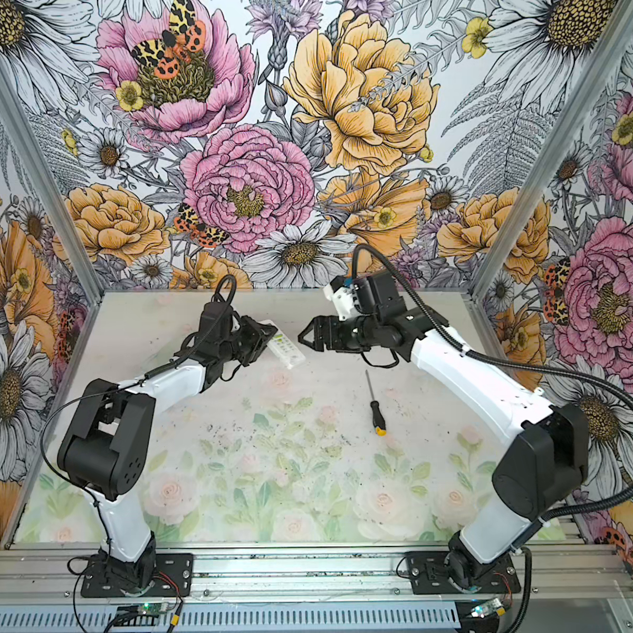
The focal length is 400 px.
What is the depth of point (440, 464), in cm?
89.6
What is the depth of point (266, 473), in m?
0.882
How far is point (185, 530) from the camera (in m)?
0.811
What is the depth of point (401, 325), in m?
0.596
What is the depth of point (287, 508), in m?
0.835
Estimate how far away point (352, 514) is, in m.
0.830
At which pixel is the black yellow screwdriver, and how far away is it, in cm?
(379, 424), 94.0 cm
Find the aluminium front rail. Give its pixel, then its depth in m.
(218, 576), 0.767 m
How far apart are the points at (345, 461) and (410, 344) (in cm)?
42.0
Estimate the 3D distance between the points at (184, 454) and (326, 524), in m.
0.344
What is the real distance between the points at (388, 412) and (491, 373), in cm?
47.0
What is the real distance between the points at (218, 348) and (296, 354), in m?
0.209
